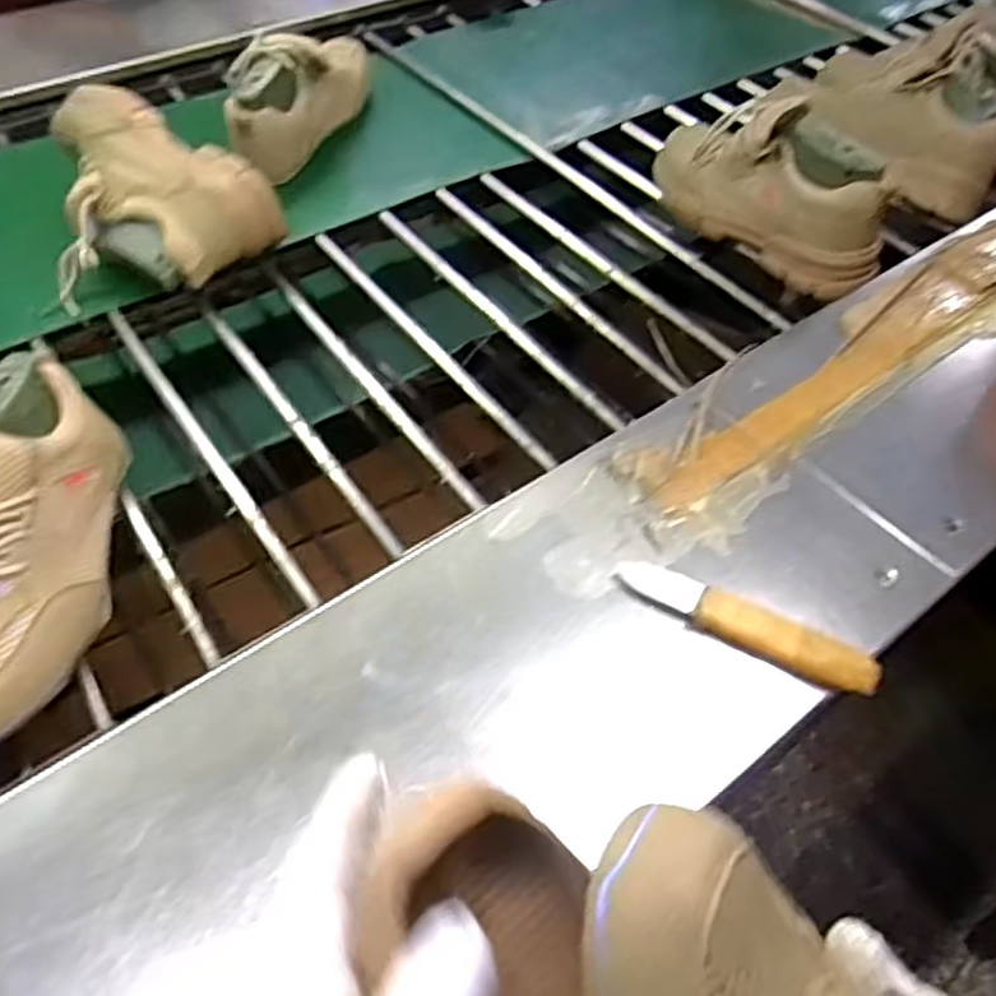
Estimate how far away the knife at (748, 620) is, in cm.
53.2
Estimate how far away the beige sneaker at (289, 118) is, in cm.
95.4
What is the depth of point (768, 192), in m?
0.795
